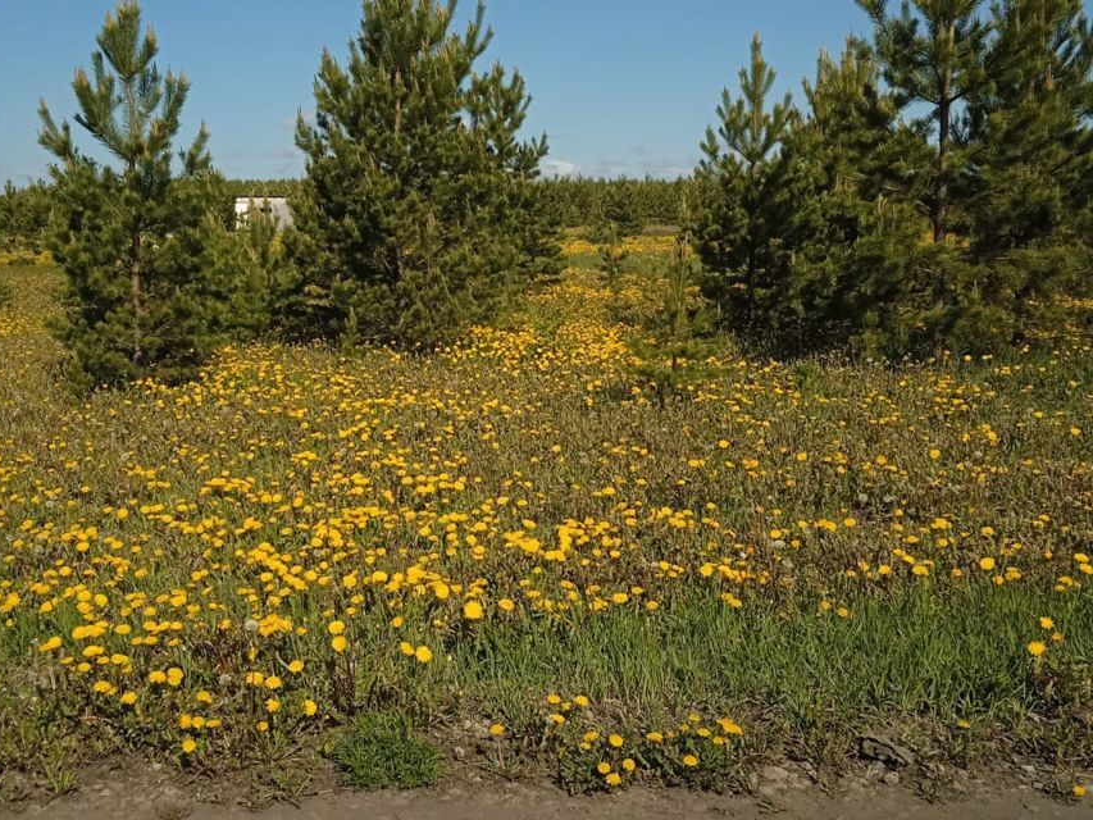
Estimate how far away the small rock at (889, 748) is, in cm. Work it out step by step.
Endpoints: (859, 743), (914, 759)
Real size: about 27.0 cm
Size in pixels = sqrt((914 - 859)^2 + (759 - 743)^2) = 57 px
Focal length: about 790 px
Depth = focal length * real size / size in pixels = 790 * 27.0 / 57 = 374.2 cm
